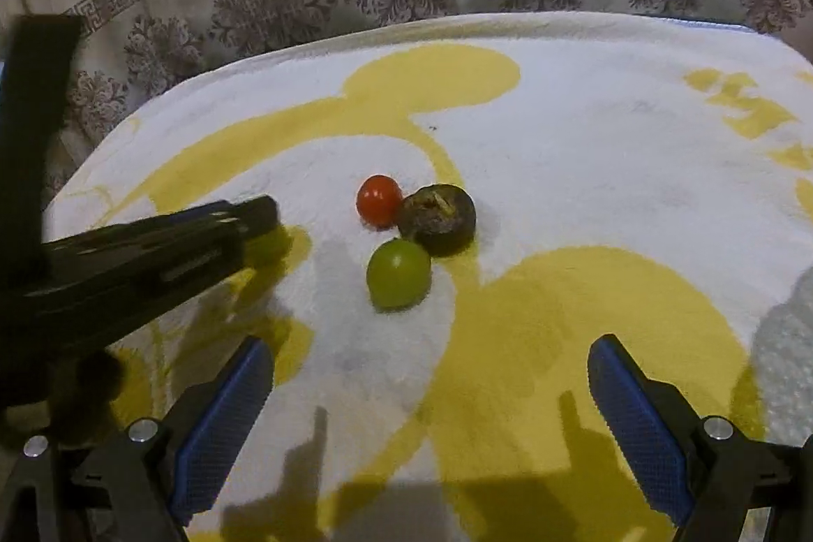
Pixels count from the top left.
How far back from the lens is the red tomato at pixel (379,197), in inches? 8.8
How far back from the lens is the green fruit at pixel (398,272), in inches? 7.2
How far apart, point to point, are the red tomato at pixel (379,197) and the green fruit at pixel (398,272), in inches? 2.2
will need to grip the green fruit at pixel (398,272), how wide is it
Answer in inches. 1.1
